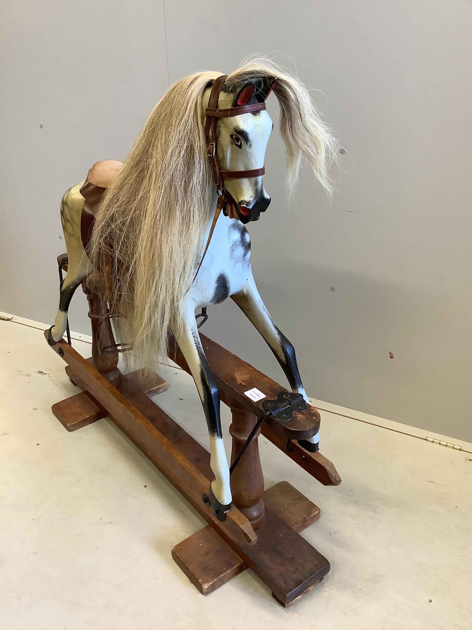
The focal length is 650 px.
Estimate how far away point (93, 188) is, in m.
1.498
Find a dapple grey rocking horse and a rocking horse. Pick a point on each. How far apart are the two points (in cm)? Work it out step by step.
Dapple grey rocking horse: pixel (193, 223), depth: about 121.9 cm
Rocking horse: pixel (158, 293), depth: about 125.3 cm
Offset across the image: about 14.9 cm
Depth offset = 125.3 - 121.9 = 3.4 cm
Straight-line distance = sqrt(offset across the image^2 + depth offset^2) = sqrt(14.9^2 + 3.4^2) = 15.3 cm
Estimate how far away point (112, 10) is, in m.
1.831
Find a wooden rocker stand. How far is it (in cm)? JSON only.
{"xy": [191, 469], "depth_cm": 143.2}
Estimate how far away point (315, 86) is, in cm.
160.5
